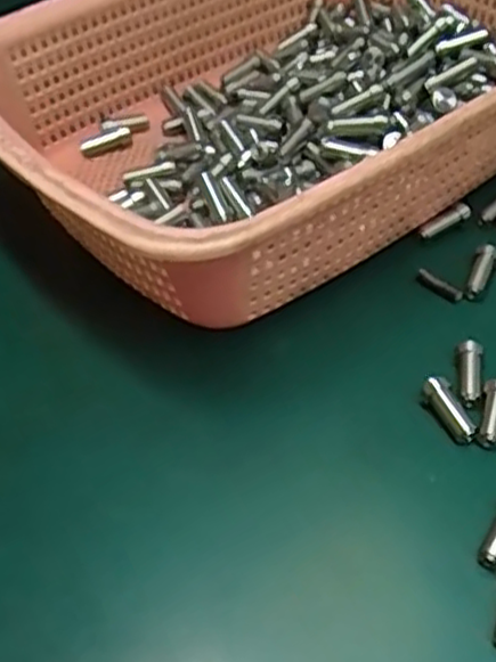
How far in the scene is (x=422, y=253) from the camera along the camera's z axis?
0.366m

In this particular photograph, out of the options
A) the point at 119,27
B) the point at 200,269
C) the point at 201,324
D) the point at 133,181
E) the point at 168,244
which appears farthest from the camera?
the point at 119,27

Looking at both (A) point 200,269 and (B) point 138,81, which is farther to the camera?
(B) point 138,81

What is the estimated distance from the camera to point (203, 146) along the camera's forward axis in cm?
40.9

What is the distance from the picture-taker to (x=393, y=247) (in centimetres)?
36.4

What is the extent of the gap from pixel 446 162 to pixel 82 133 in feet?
0.660

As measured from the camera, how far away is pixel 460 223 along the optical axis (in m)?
0.373

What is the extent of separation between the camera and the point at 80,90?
0.436 m

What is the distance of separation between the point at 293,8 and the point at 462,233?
0.207m

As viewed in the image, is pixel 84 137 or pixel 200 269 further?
pixel 84 137

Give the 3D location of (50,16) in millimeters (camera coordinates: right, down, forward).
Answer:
(-98, -157, 409)

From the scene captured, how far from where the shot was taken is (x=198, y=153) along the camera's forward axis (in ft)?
1.332

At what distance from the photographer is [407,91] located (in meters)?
0.395

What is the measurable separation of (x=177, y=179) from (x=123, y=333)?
0.093 meters

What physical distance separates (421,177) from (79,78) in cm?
19.9

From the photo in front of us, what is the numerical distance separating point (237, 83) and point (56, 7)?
0.109 m

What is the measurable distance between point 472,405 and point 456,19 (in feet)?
0.779

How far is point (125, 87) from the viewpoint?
452 millimetres

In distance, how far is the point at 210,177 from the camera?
0.380 metres

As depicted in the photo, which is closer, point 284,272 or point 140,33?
point 284,272

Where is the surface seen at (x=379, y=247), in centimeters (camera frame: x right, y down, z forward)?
(5.8, -3.7, 35.4)

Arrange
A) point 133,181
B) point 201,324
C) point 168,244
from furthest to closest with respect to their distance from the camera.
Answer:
1. point 133,181
2. point 201,324
3. point 168,244

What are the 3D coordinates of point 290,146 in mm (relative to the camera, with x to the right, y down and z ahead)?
(21, -90, 390)
